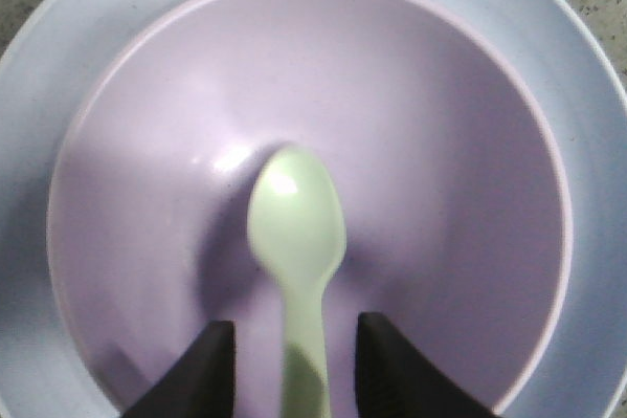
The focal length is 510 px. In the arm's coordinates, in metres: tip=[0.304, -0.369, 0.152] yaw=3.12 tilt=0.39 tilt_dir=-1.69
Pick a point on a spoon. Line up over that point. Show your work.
Spoon: at (296, 229)
Spot straight below the gripper: (291, 339)
Offset right in the picture: about 0.003 m
Offset up in the picture: about 0.028 m
Picture right, in the arm's axes = (cos(yaw), sin(yaw)) = (cos(3.12), sin(3.12)) = (-1.000, 0.022)
Picture up, in the arm's axes = (-sin(yaw), cos(yaw)) = (-0.022, -1.000)
Move = offset right * picture right + offset up * picture up = 0.003 * (-1.000, 0.022) + 0.028 * (-0.022, -1.000) = (-0.004, -0.028) m
Goal = tip + move = (0.304, -0.369) + (-0.004, -0.028) = (0.300, -0.397) m
Length of the move = sqrt((-0.004)^2 + (-0.028)^2) = 0.028 m
Lined up already (within 0.02 m)? 0.028 >= 0.02, so no
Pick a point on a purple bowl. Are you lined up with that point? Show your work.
Purple bowl: at (428, 133)
Spot straight below the gripper: (291, 339)
Offset right in the picture: about 0.048 m
Offset up in the picture: about 0.060 m
Picture right, in the arm's axes = (cos(yaw), sin(yaw)) = (cos(3.12), sin(3.12)) = (-1.000, 0.022)
Picture up, in the arm's axes = (-sin(yaw), cos(yaw)) = (-0.022, -1.000)
Move = offset right * picture right + offset up * picture up = 0.048 * (-1.000, 0.022) + 0.060 * (-0.022, -1.000) = (-0.049, -0.059) m
Goal = tip + move = (0.304, -0.369) + (-0.049, -0.059) = (0.255, -0.428) m
Length of the move = sqrt((-0.049)^2 + (-0.059)^2) = 0.077 m
Lined up (within 0.02 m)? 0.077 >= 0.02, so no
